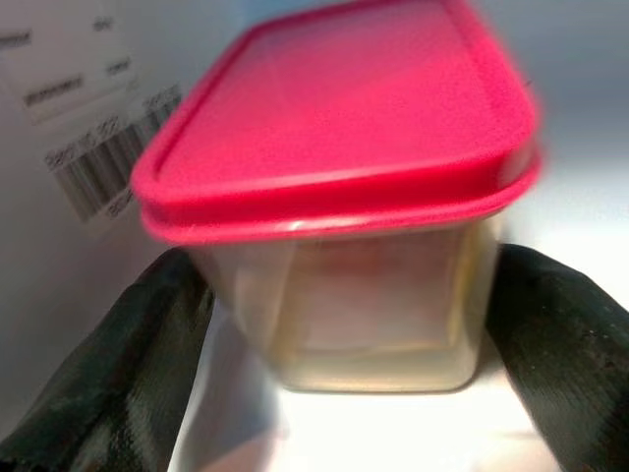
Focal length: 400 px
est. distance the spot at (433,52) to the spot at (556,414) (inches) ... 2.8
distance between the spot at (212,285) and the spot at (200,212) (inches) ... 0.8
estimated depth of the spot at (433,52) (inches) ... 3.1
